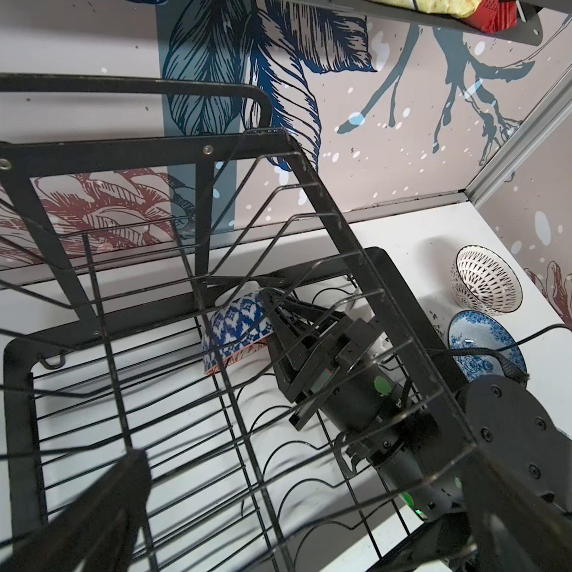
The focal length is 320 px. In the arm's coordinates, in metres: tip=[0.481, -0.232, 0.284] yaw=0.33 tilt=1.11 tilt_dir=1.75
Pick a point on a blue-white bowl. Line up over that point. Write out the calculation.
Blue-white bowl: at (235, 327)
Spot straight below the gripper: (222, 508)
Error right in the image ≈ -0.015 m, ignoring height (the point only appears right of the landing spot because of the viewpoint)
Error up in the image ≈ 0.118 m
Image right, in the arm's axes = (cos(yaw), sin(yaw)) = (cos(0.33), sin(0.33)) = (0.946, 0.324)
Image up, in the arm's axes = (-sin(yaw), cos(yaw)) = (-0.324, 0.946)
Move = error right · image right + error up · image up = -0.015 · (0.946, 0.324) + 0.118 · (-0.324, 0.946) = (-0.052, 0.107) m
Goal = tip + move = (0.481, -0.232) + (-0.052, 0.107) = (0.429, -0.125) m
Distance to move = √((-0.052)² + 0.107²) = 0.119 m
Lined up before the move (within 0.02 m)? 0.119 ≥ 0.02, so no
